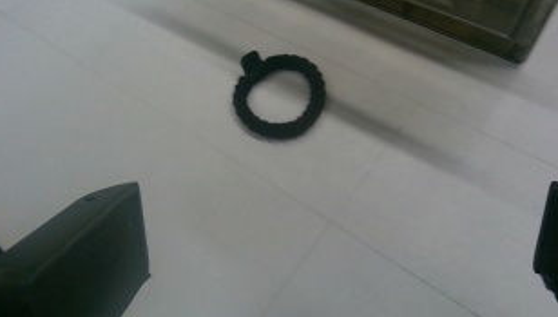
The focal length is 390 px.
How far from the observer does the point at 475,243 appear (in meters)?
0.182

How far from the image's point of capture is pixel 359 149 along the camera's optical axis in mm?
217

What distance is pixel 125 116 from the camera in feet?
0.817

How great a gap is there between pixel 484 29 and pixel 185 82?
18.8 cm

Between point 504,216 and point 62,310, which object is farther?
point 504,216

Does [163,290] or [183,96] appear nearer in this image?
[163,290]

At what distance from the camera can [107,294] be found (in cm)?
7.5

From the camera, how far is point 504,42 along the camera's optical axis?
0.755 feet

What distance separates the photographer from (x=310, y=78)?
241 millimetres

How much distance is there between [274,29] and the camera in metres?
0.274

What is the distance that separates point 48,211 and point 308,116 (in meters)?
0.152

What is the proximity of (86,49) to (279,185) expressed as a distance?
179mm

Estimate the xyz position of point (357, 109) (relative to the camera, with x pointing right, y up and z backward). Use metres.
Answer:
(0.047, 0.029, -0.231)

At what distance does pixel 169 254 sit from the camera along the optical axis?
0.198 meters

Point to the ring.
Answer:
[279, 95]

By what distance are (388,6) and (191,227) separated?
194mm

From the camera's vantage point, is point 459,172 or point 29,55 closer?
point 459,172

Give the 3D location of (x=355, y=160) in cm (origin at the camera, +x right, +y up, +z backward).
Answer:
(4.2, -0.1, -21.4)
